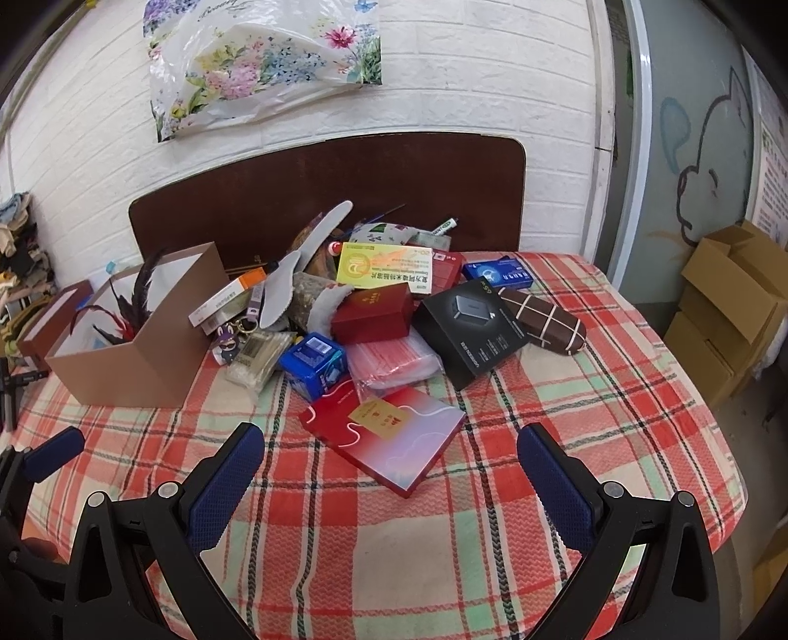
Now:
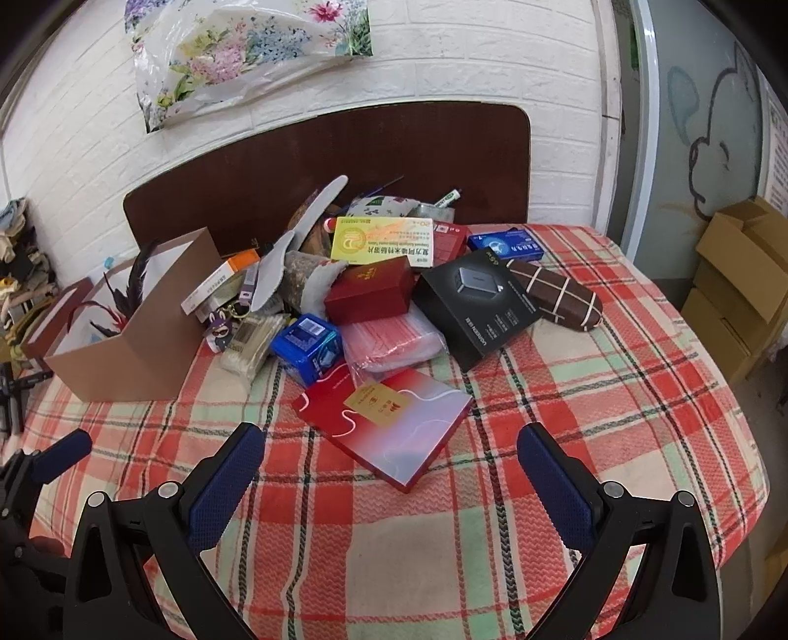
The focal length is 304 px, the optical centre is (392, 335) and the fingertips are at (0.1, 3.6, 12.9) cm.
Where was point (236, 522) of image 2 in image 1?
[245, 524]
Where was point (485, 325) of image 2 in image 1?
[478, 349]
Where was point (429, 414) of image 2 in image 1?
[426, 427]
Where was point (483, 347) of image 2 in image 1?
[476, 368]
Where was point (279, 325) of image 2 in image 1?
[287, 342]
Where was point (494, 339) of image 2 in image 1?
[485, 361]
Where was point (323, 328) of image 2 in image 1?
[330, 347]
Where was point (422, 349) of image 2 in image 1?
[421, 369]
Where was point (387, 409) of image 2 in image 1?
[388, 423]
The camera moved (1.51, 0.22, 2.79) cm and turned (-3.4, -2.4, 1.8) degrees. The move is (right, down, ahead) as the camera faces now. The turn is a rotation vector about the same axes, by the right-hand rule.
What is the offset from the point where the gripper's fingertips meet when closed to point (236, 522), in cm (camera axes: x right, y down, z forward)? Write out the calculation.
Match in image 1: (245, 524)
Lens distortion: too large to triangulate
Depth ≈ 19.7 cm
Right of the camera ≈ -13.2 cm
Down from the camera ≈ 15.8 cm
From the fingertips = (right, down, depth) - fingertips = (-13.2, 15.8, 19.7) - (0.1, 3.6, 12.9) = (-13.3, 12.2, 6.8) cm
Between the fingers? no
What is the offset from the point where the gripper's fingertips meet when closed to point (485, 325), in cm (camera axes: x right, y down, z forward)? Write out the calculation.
Match in image 1: (478, 349)
Lens distortion: small
Without the rotation = (478, 349) rotated by (3.4, 2.4, -1.8) degrees = (492, 328)
Parallax in x = 492 - 485 = 7 px, too small to triangulate
Depth ≈ 27.3 cm
Right of the camera ≈ 8.7 cm
Down from the camera ≈ -0.9 cm
From the fingertips = (right, down, depth) - fingertips = (8.7, -0.9, 27.3) - (0.1, 3.6, 12.9) = (8.6, -4.5, 14.4) cm
Between the fingers? no
